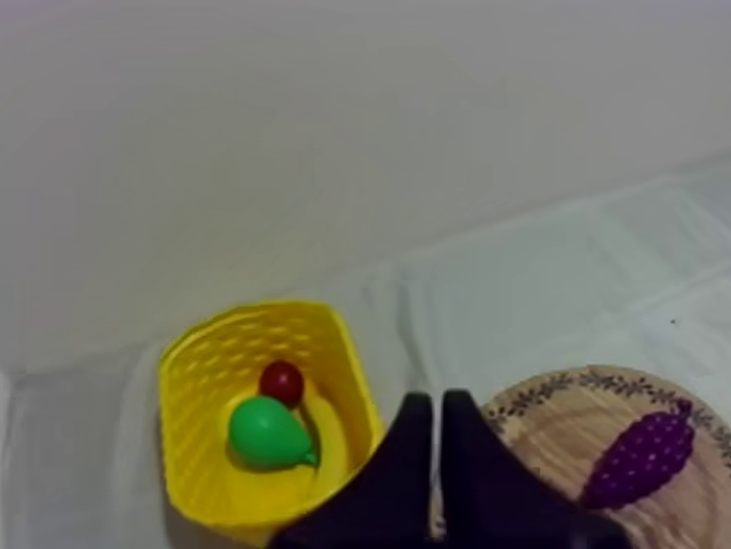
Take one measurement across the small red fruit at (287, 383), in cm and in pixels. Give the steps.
Actual span ≈ 4.7 cm
Edges: (263, 372), (303, 391)
Span in pixels = √((303 − 263)² + (391 − 372)²) = 44 px
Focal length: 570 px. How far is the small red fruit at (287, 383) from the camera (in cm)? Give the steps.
Distance from the camera = focal length × actual span ÷ span in pixels = 570 × 4.7 ÷ 44 = 60.9 cm
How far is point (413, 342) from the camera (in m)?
0.663
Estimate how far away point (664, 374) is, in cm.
58.1
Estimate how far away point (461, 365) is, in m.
0.631
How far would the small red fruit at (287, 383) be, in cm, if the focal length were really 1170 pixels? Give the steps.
Distance from the camera = focal length × actual span ÷ span in pixels = 1170 × 4.7 ÷ 44 = 125.0 cm
